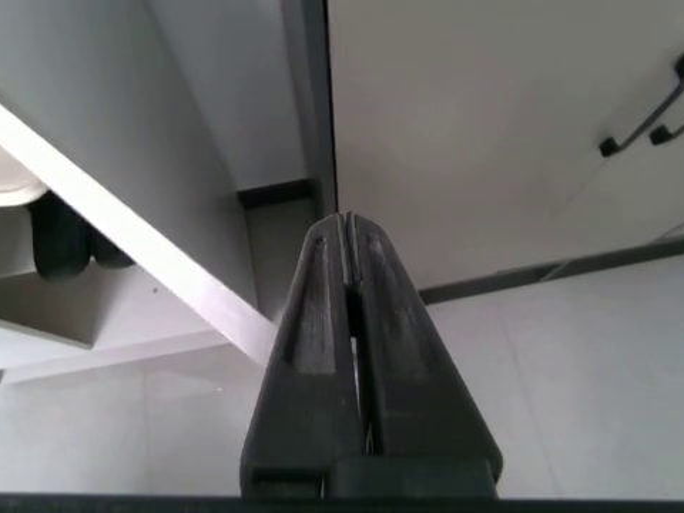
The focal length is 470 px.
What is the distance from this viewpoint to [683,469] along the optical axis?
36.64 inches

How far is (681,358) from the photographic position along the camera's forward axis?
990mm

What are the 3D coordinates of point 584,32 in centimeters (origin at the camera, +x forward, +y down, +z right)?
(29.5, -13.9, 15.0)

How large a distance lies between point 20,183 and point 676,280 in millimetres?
1189

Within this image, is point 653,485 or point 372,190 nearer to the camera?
point 372,190

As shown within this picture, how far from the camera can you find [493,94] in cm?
33.1

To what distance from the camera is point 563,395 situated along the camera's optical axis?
96.9cm

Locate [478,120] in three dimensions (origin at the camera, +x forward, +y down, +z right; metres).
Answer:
(0.354, -0.102, 0.101)

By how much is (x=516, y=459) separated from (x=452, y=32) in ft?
2.93

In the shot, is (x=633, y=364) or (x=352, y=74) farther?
(x=633, y=364)

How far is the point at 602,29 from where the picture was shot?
297 millimetres

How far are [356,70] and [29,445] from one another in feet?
3.51

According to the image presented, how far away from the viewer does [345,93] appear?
29.1cm

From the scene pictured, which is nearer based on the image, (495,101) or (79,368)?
(495,101)

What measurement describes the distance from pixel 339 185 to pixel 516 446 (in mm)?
775

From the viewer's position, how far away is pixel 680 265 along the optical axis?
1.04 m

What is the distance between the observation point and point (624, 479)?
36.49 inches

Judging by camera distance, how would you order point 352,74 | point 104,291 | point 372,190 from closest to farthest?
1. point 352,74
2. point 372,190
3. point 104,291

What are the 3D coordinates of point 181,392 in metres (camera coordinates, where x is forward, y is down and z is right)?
(0.964, 0.288, -0.341)

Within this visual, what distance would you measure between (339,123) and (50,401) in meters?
0.98

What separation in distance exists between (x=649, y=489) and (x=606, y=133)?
2.685 ft

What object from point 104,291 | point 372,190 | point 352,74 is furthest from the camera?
point 104,291

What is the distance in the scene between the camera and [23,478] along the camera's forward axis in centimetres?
91.7
